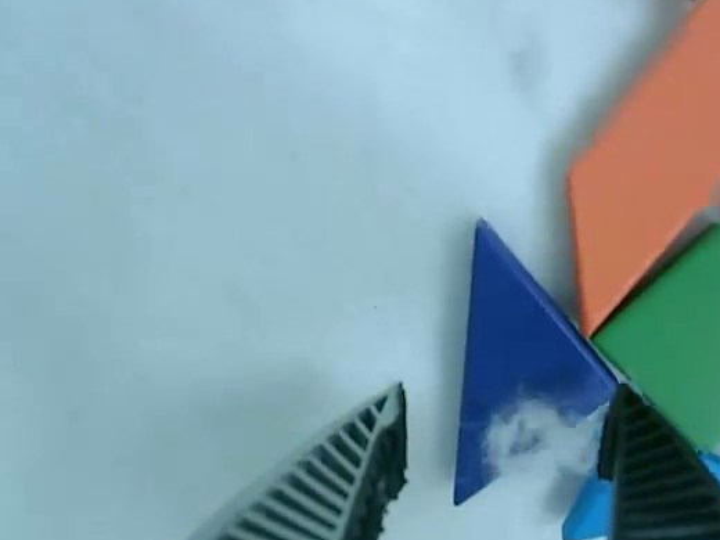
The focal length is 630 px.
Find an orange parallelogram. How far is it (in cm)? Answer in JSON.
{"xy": [654, 166], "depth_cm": 12.4}
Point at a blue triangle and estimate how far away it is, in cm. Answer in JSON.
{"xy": [524, 349], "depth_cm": 13.7}
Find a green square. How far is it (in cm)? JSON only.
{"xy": [715, 339], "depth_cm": 13.0}
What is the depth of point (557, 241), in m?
0.135
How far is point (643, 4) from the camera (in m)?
0.121
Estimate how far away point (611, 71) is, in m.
0.124
